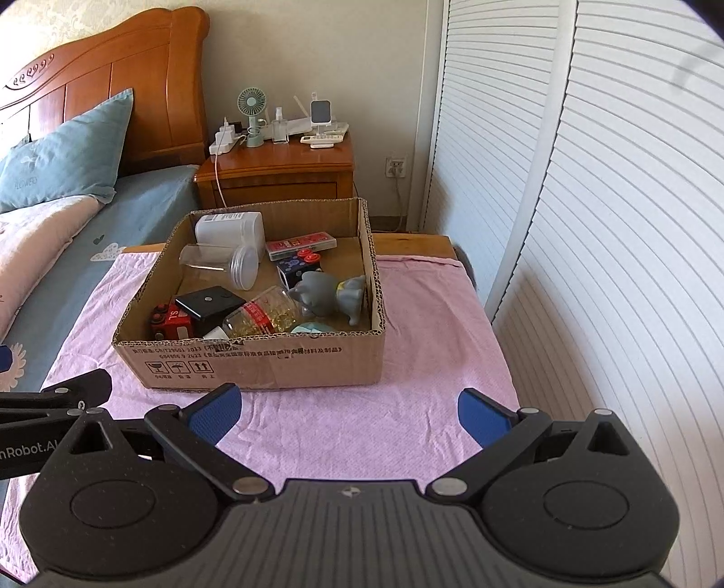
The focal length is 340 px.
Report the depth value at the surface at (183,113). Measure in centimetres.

around 87.0 cm

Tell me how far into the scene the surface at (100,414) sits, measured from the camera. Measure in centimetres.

around 7.2 cm

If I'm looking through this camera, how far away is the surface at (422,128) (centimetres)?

around 115.7 cm

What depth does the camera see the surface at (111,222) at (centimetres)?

around 72.2 cm

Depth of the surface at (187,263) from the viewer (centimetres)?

around 36.9 cm

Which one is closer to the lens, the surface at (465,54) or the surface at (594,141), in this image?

the surface at (594,141)

